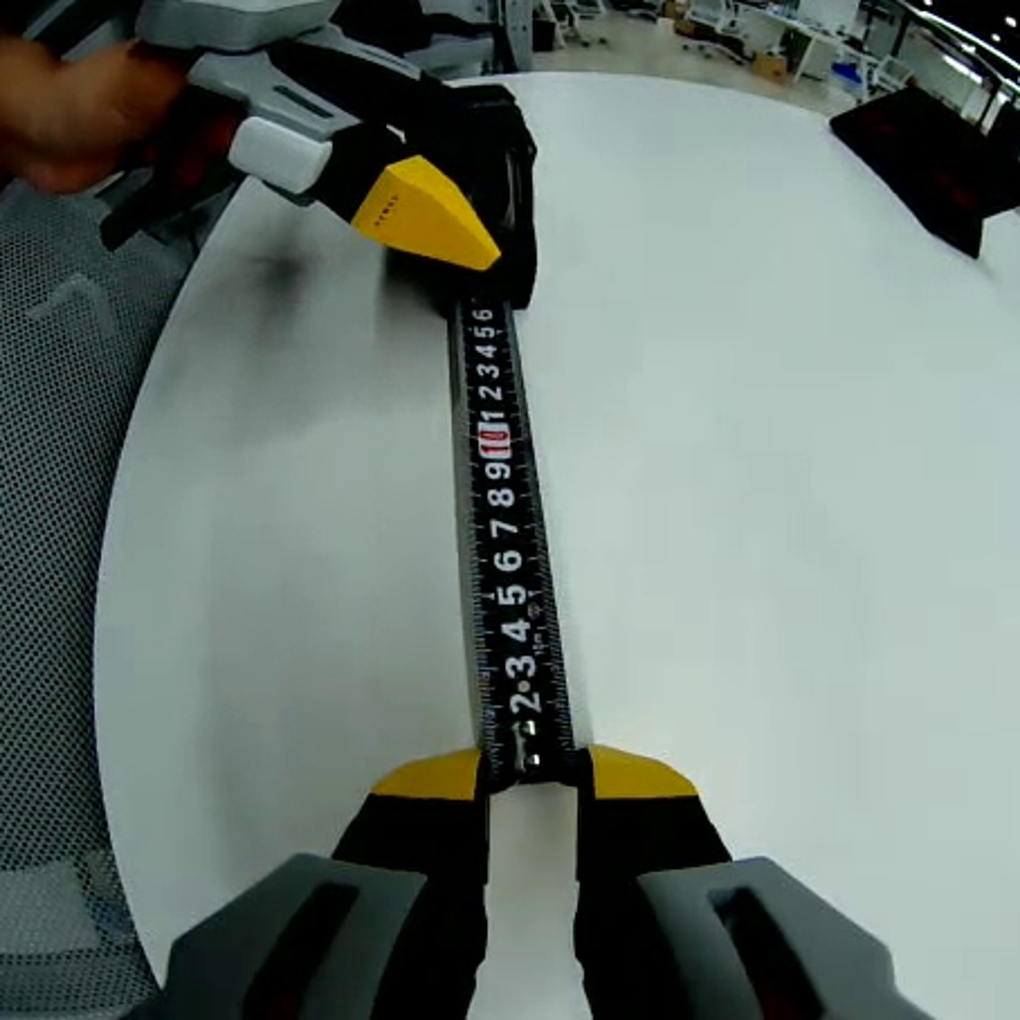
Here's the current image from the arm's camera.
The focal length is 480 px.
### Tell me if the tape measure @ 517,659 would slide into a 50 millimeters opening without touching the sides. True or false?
True.

